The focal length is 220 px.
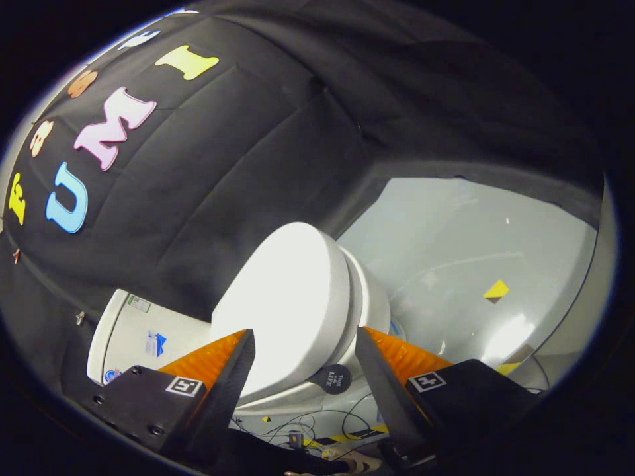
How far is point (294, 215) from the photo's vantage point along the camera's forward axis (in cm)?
83.8

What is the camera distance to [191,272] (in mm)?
787

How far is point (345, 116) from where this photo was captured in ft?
2.33

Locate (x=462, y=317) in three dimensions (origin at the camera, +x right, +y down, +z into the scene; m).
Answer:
(0.332, 0.200, 0.377)

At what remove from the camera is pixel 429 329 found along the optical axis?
1.357 feet

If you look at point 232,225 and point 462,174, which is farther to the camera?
point 232,225

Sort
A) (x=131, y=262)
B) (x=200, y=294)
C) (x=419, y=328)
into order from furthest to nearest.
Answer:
(x=200, y=294) → (x=131, y=262) → (x=419, y=328)

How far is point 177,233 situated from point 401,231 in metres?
0.80

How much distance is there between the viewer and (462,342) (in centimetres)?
34.1

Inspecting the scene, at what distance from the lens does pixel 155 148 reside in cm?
52.9

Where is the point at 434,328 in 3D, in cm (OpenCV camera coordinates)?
(27.4, 23.4, 40.8)

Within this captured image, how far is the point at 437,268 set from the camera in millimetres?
504

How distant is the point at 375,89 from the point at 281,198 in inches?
22.67

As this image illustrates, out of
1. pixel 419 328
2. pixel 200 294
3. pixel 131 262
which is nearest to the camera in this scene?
pixel 419 328

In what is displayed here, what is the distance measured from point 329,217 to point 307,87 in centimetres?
61.5

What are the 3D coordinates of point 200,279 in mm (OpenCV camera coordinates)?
(-498, 200, 816)

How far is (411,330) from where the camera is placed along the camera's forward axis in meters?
0.44

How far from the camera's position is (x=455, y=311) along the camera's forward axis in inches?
15.71

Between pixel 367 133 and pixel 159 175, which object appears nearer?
pixel 159 175

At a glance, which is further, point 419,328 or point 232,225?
point 232,225

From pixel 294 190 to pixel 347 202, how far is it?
9.34 inches

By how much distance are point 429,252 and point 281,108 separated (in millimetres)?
723

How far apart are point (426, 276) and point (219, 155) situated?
2.512ft
